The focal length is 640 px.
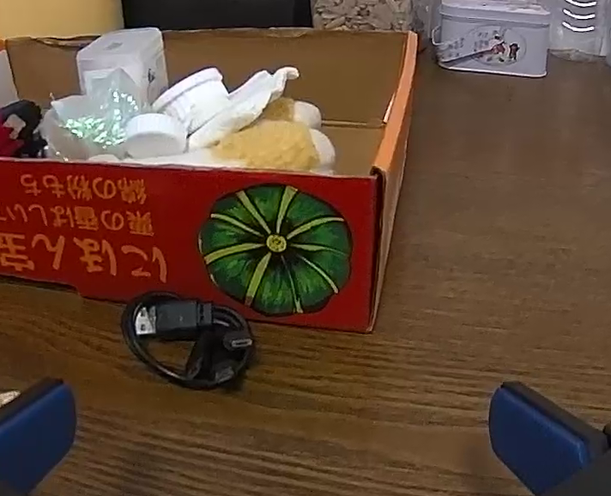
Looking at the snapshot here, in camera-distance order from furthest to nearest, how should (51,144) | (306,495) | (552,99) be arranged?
(552,99), (51,144), (306,495)

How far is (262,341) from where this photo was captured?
258 mm

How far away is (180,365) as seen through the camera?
24.4cm

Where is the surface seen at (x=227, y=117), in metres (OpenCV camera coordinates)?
(-0.036, -0.061, 0.293)

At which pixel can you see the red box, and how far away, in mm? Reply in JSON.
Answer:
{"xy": [26, 229], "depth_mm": 265}

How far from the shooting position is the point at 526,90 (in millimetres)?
534

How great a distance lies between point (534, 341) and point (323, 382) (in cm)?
9.0

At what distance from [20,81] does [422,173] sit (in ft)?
1.112

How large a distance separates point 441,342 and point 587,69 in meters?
0.476

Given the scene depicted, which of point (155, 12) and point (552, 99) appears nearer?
point (552, 99)

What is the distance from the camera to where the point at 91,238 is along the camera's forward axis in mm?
260

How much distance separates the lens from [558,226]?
0.330m

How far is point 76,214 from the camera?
254 mm

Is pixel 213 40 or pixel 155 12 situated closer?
pixel 213 40

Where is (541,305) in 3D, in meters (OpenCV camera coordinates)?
(0.106, 0.026, 0.273)

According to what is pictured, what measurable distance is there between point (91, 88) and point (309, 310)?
0.167 metres

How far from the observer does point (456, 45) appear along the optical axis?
1.875ft

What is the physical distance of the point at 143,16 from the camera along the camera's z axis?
665 millimetres
